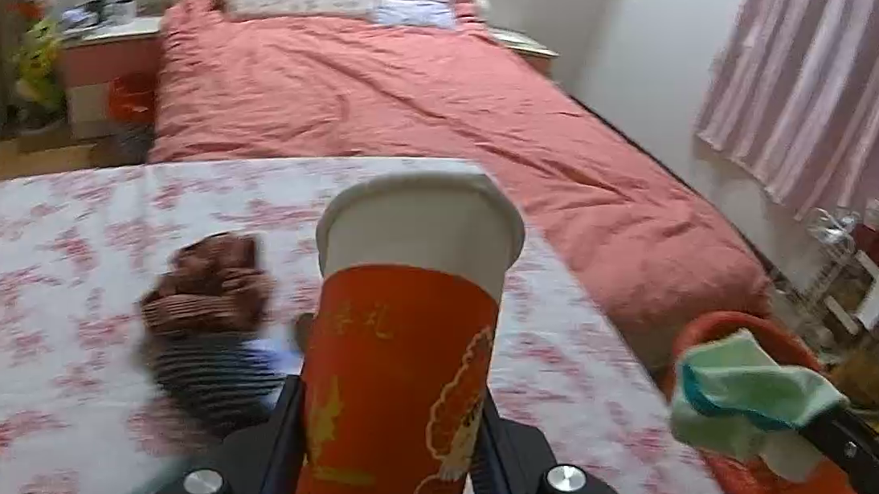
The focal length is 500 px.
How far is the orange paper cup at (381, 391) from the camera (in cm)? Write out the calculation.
Real span ~ 3.8 cm
Opposite edges: (303, 372), (480, 415)
Span in pixels = sqrt((480 - 303)**2 + (415 - 372)**2) = 182 px
Distance = focal length * real span / span in pixels = 500 * 3.8 / 182 = 10.4 cm
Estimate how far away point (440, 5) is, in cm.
206.9
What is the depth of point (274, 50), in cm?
149.7
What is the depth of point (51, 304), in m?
0.28
